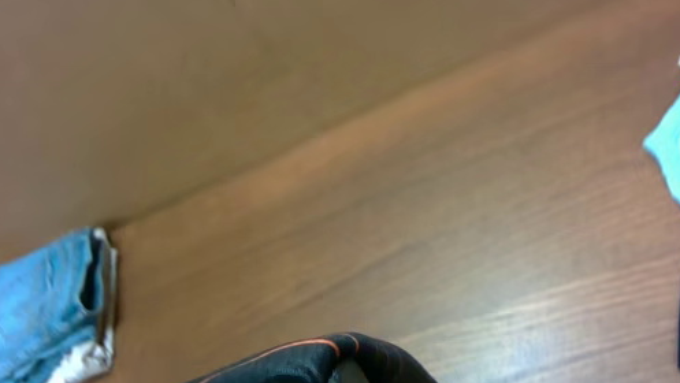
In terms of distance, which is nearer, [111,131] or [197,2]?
[197,2]

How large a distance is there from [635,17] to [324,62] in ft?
1.406

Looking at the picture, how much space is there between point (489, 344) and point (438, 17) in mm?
433

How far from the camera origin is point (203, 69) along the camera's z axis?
611 millimetres

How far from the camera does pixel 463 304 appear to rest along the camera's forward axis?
0.537 metres

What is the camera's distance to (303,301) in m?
0.625

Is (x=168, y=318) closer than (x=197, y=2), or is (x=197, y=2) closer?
(x=197, y=2)

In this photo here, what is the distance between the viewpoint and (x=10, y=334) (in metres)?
0.756

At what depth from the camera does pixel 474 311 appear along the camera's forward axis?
0.529 meters

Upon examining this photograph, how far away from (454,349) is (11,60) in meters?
0.645

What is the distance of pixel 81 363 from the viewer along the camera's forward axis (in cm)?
67.4

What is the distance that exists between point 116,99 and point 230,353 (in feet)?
1.313

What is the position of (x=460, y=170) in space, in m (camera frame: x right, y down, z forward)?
(0.166, -0.029, 0.626)

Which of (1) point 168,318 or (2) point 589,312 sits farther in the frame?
(1) point 168,318

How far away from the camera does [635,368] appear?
17.44 inches

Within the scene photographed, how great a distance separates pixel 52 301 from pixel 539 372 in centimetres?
74.0

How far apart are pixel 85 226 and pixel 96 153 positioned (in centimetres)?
22.5

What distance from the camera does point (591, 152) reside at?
56.3cm

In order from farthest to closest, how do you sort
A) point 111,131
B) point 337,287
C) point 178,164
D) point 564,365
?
point 178,164 → point 111,131 → point 337,287 → point 564,365

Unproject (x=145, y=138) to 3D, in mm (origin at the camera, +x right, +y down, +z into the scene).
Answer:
(-308, -83, 692)

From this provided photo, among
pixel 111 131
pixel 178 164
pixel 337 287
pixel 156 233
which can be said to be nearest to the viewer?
pixel 337 287

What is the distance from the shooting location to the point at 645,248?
1.610 ft

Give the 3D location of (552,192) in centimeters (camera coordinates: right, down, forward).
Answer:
(26.2, 0.1, 56.0)
